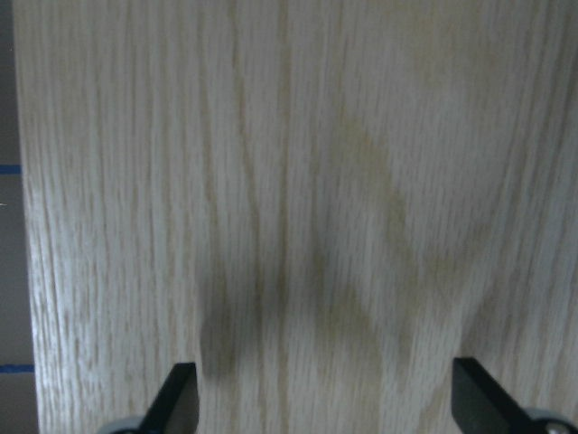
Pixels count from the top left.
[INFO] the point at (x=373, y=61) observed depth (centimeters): 15
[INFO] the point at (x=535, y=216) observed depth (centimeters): 16
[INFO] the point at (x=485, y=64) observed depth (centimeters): 15
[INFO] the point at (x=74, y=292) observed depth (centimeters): 16
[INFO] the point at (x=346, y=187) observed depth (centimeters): 16
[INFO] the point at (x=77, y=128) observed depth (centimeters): 15
